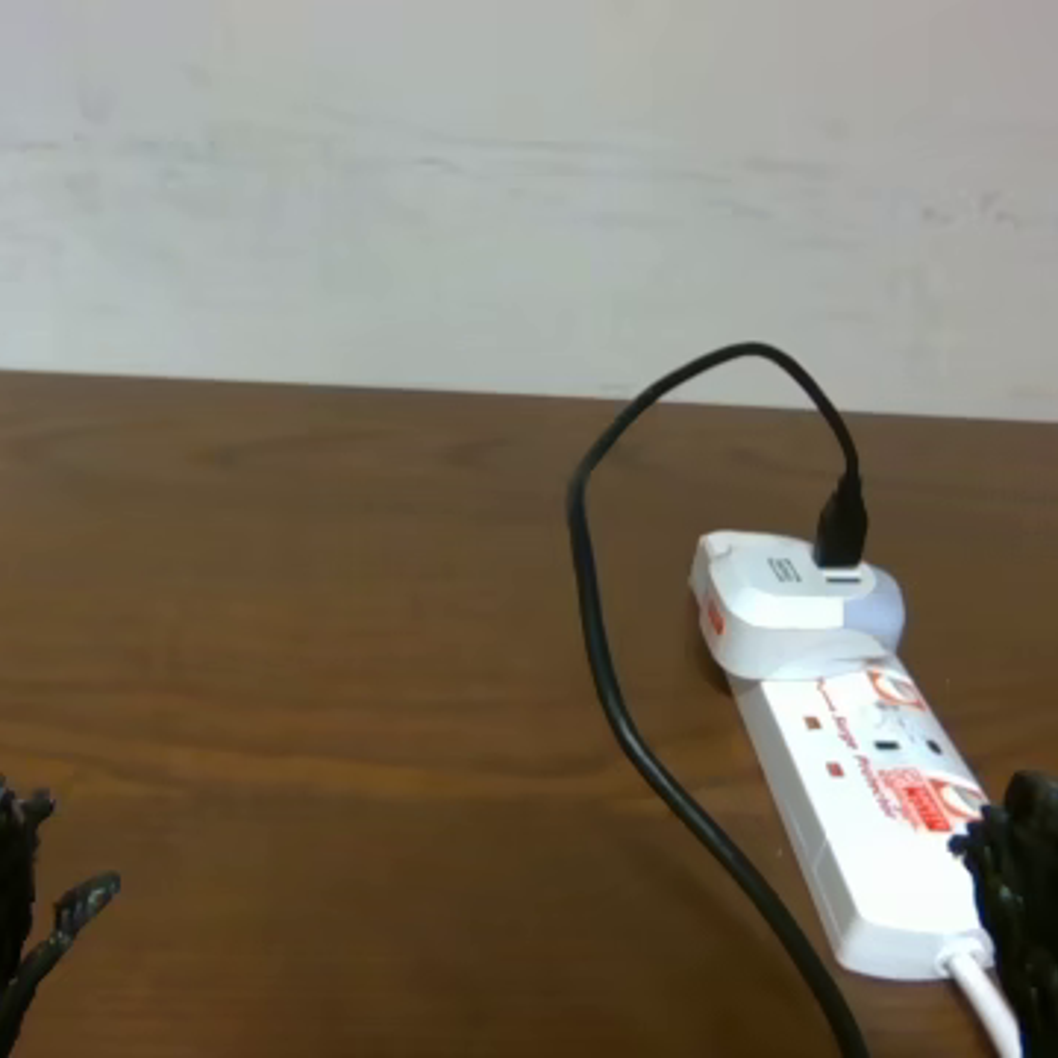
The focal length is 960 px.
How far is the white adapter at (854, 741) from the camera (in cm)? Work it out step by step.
Actual size ~ 15.9 cm
Opposite edges: (769, 535), (950, 975)
Apparent size = sqrt((950 - 769)**2 + (975 - 535)**2) = 476 px
Depth = focal length * actual size / apparent size = 960 * 15.9 / 476 = 32.1 cm
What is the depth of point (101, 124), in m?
0.54
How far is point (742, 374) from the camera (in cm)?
63.4
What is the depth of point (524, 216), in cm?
57.6
